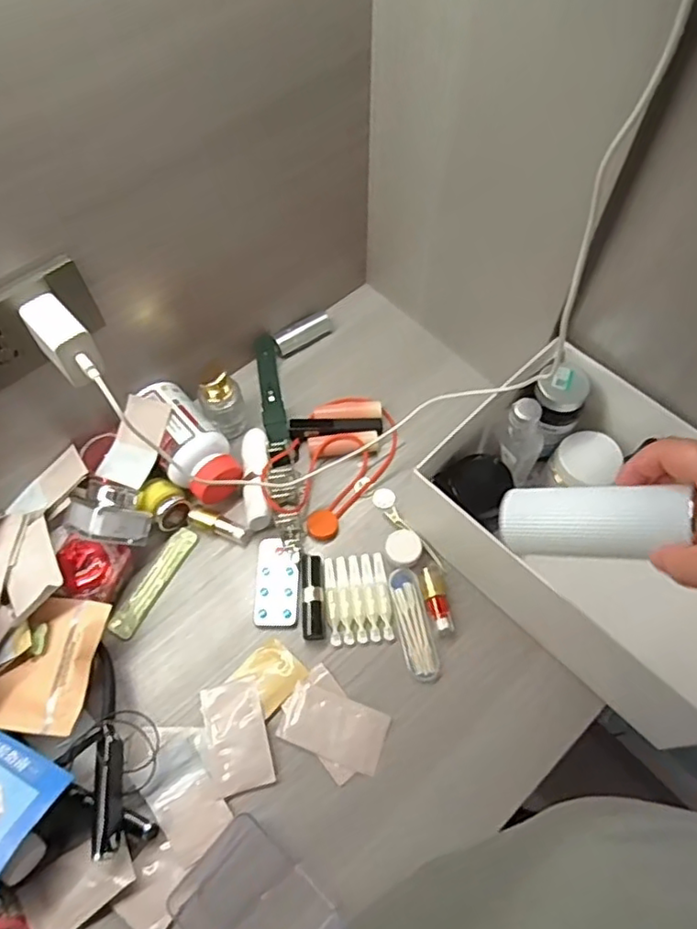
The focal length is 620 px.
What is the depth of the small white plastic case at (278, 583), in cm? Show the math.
Opposite edges: (276, 537), (276, 629)
Physical size ≈ 8.6 cm
Size in pixels = 629 - 537 = 92 px
Distance = focal length · physical size / size in pixels = 620 · 8.6 / 92 = 58.0 cm
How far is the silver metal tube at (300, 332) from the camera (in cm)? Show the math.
Opposite edges: (277, 349), (331, 319)
Physical size ≈ 7.0 cm
Size in pixels = √((331 - 277)² + (349 - 319)²) = 62 px
Distance = focal length · physical size / size in pixels = 620 · 7.0 / 62 = 70.0 cm
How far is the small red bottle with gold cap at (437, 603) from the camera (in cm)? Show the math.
Opposite edges: (429, 565), (444, 634)
Physical size ≈ 6.5 cm
Size in pixels = √((444 - 429)² + (634 - 565)²) = 71 px
Distance = focal length · physical size / size in pixels = 620 · 6.5 / 71 = 56.8 cm
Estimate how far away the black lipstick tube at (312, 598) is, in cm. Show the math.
Opposite edges: (311, 555), (314, 641)
Physical size ≈ 8.0 cm
Size in pixels = √((314 - 311)² + (641 - 555)²) = 86 px
Distance = focal length · physical size / size in pixels = 620 · 8.0 / 86 = 57.7 cm
